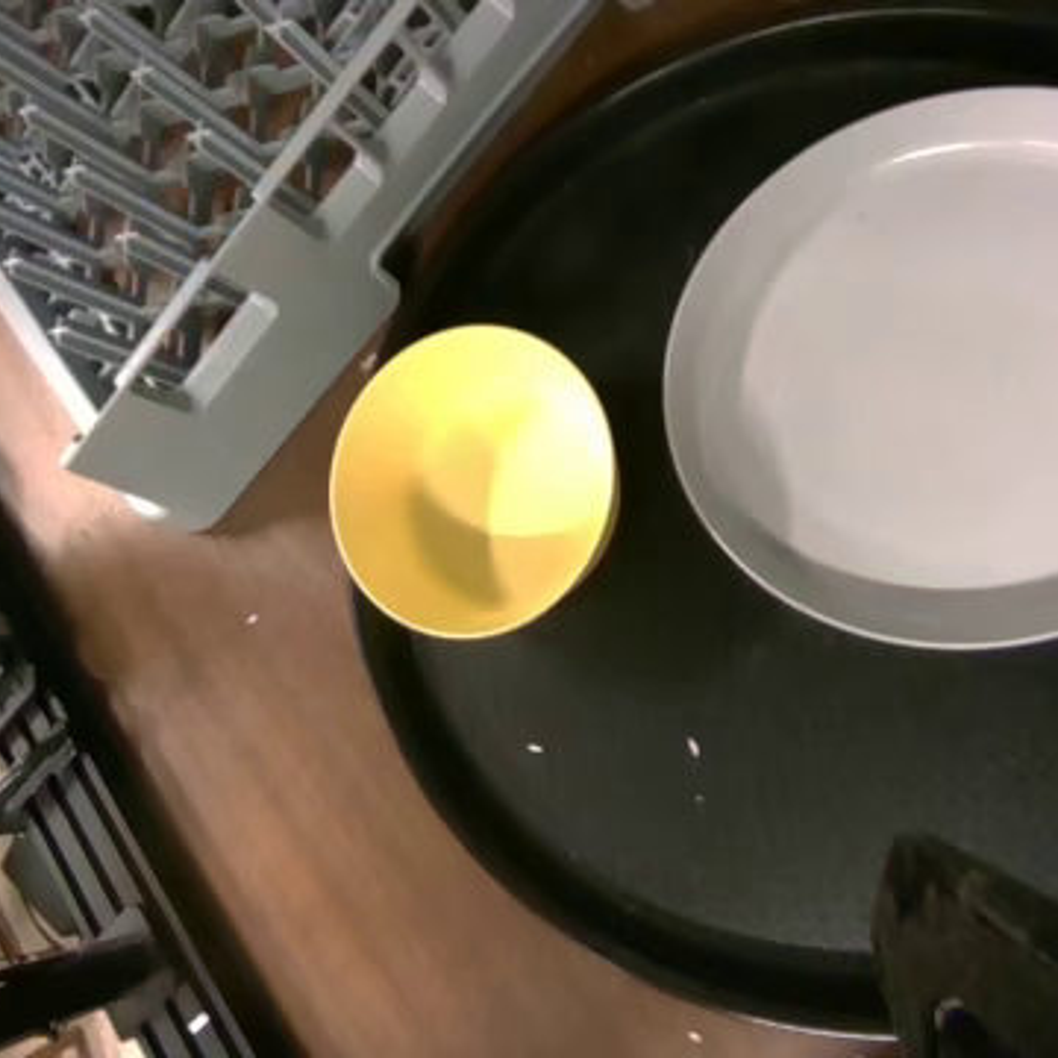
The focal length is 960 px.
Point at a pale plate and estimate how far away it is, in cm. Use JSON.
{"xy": [994, 351], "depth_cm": 32.3}
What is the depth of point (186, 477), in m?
0.449
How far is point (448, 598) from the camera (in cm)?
39.6
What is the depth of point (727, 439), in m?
0.361
